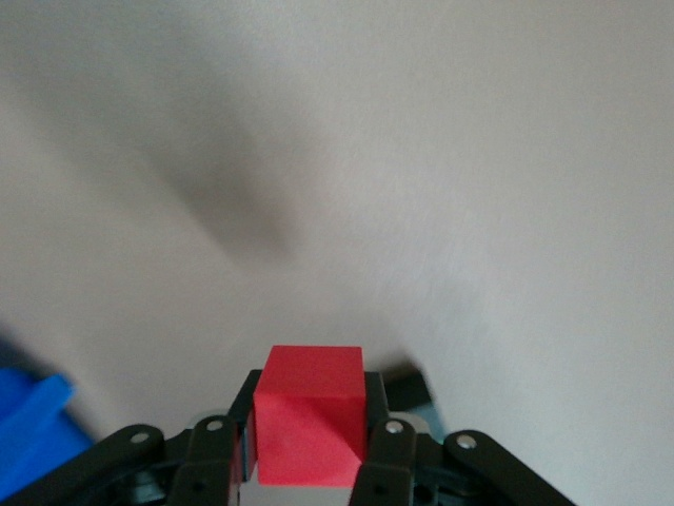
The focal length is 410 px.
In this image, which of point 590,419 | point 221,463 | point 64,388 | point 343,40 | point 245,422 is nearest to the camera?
point 221,463

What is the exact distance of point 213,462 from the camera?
0.308 ft

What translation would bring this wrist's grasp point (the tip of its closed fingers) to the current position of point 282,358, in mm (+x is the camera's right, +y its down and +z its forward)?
(-10, -26, -20)

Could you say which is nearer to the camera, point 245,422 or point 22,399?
point 245,422

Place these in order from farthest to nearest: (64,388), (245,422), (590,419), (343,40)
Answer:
(590,419), (64,388), (343,40), (245,422)

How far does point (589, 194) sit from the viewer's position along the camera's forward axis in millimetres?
235

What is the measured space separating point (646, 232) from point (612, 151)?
0.058 m

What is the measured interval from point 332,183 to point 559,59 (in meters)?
0.134

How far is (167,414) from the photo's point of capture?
0.273 metres

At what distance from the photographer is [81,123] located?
211 millimetres

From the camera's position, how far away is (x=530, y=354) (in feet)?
0.886

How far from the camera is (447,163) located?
0.741 feet

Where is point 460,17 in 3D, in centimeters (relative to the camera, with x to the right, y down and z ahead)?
(6.0, -11.9, 20.1)

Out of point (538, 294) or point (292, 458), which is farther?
point (538, 294)

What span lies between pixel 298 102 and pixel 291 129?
1.4 centimetres

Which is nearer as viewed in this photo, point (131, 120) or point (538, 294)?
point (131, 120)

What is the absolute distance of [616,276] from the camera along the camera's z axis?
0.833 ft

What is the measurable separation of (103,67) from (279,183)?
4.07 inches

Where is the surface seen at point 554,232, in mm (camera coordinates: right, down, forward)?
(128, -15, 242)

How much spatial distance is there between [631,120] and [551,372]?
0.536ft

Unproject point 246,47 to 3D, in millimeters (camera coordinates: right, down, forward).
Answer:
(-46, -104, 202)

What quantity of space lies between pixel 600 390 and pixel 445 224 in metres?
0.171

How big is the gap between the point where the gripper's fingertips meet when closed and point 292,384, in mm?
43

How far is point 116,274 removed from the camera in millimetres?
239

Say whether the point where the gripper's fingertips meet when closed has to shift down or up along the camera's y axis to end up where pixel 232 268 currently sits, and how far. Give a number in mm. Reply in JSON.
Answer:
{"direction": "up", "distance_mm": 56}

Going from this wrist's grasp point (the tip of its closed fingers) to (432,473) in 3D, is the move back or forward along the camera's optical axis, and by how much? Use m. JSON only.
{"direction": "back", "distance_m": 0.059}

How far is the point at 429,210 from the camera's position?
0.769 feet
